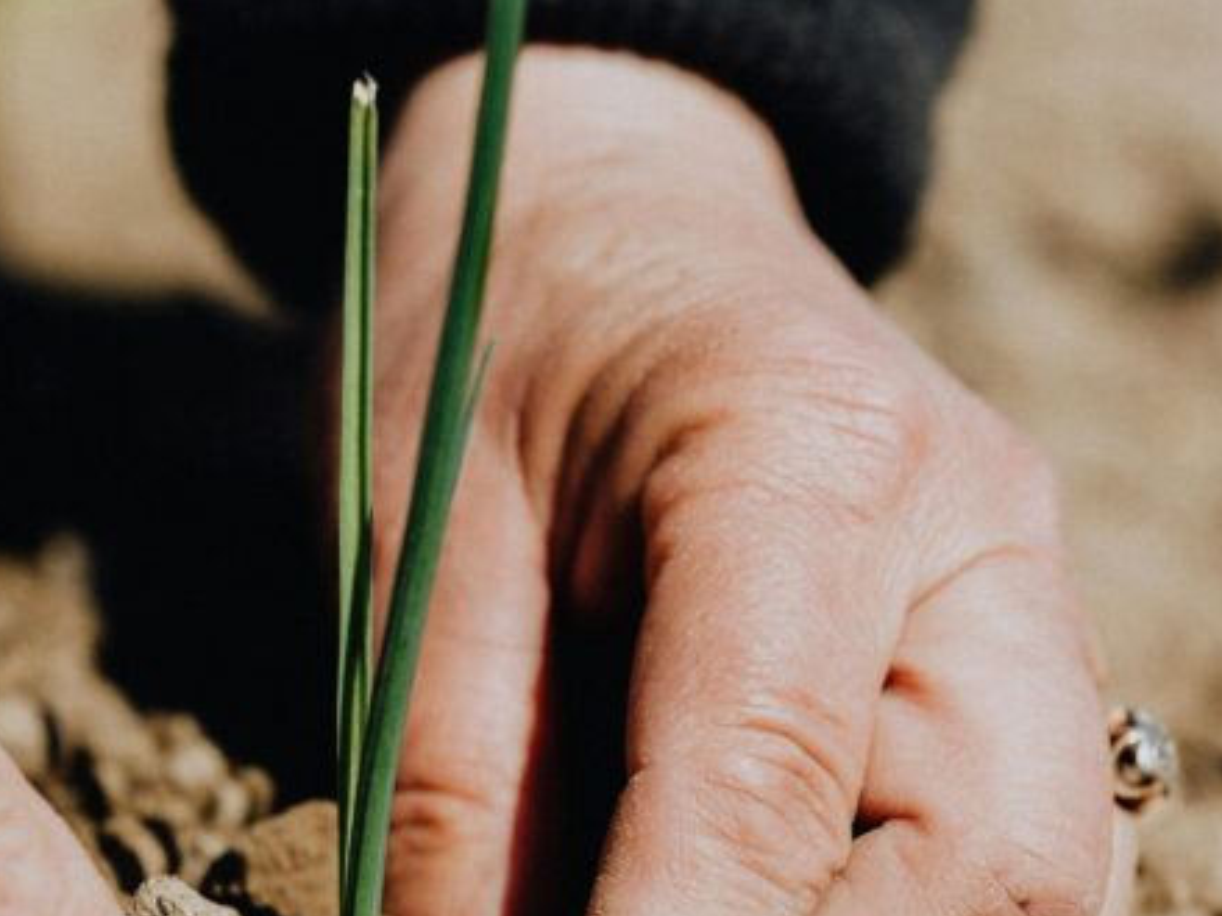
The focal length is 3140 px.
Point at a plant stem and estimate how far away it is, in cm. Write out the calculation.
Position in the image: (357, 455)
Endpoints: (346, 895), (363, 79)
Apparent size = √((363 − 346)² + (895 − 79)²) = 816 px
Actual size ≈ 7.7 cm
Distance = focal length × actual size / apparent size = 3140 × 7.7 / 816 = 29.6 cm
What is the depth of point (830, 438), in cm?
33.4
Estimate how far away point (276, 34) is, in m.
0.43
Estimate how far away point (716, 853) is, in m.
0.31
